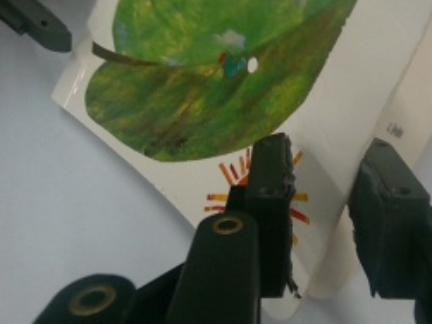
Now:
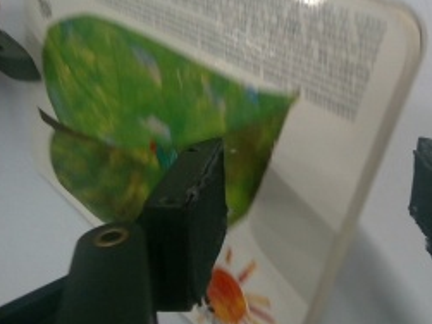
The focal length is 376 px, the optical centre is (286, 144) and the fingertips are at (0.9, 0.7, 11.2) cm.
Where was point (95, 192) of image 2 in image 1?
[136, 117]
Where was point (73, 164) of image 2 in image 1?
[117, 93]
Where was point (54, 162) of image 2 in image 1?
[89, 94]
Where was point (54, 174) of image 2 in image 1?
[84, 107]
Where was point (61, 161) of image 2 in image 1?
[100, 91]
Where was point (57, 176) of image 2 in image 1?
[88, 108]
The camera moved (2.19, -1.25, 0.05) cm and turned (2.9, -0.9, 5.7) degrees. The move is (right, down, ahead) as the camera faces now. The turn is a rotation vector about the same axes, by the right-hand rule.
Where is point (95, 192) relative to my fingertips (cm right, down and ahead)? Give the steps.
In image 1: (136, 117)
Lens distortion: small
Corrected for the turn = (136, 117) rotated by (-2.9, 0.9, -5.7) degrees = (142, 151)
Disparity in x = 142 - 95 = 47 px
Pixels from centre = 142 - 286 = -144 px
Depth = (focal length * move right - pixels from centre * move ahead) / disparity = (376 * 2.19 - (-144) * 0.05) / 47 = (823.44 - (-7.2)) / 47 = 830.64 / 47 = 17.7 cm
Right of the camera = (x - centre x) * depth / focal length = (95 - 286) * 17.7 / 376 = -9.0 cm
Down from the camera = (y - centre y) * depth / focal length = (192 - 144) * 17.7 / 376 = 2.3 cm
From the fingertips = (right, down, depth) - fingertips = (-9.0, 2.3, 17.7) - (0.9, 0.7, 11.2) = (-9.9, 1.6, 6.5) cm
If I closed now, would that point be between the fingertips? no
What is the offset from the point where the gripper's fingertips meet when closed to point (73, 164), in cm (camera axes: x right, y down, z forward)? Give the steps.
In image 1: (117, 93)
Lens distortion: small
Corrected for the turn = (117, 93) rotated by (-2.9, 0.9, -5.7) degrees = (122, 129)
Disparity in x = 122 - 73 = 49 px
Pixels from centre = 122 - 286 = -164 px
Depth = (focal length * move right - pixels from centre * move ahead) / disparity = (376 * 2.19 - (-164) * 0.05) / 49 = (823.44 - (-8.2)) / 49 = 831.64 / 49 = 17.0 cm
Right of the camera = (x - centre x) * depth / focal length = (73 - 286) * 17.0 / 376 = -9.6 cm
Down from the camera = (y - centre y) * depth / focal length = (164 - 144) * 17.0 / 376 = 0.9 cm
From the fingertips = (right, down, depth) - fingertips = (-9.6, 0.9, 17.0) - (0.9, 0.7, 11.2) = (-10.5, 0.2, 5.8) cm
If I closed now, would that point be between the fingertips? no
